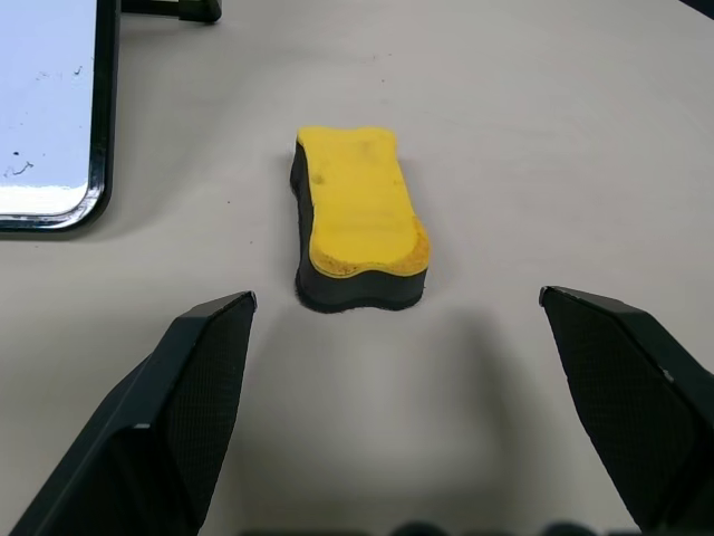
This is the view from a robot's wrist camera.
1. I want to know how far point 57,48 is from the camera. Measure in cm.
12.7 cm.
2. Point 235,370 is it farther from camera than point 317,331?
No.
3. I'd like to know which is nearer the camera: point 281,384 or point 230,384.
Point 230,384.
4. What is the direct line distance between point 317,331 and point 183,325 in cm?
5.3 cm.
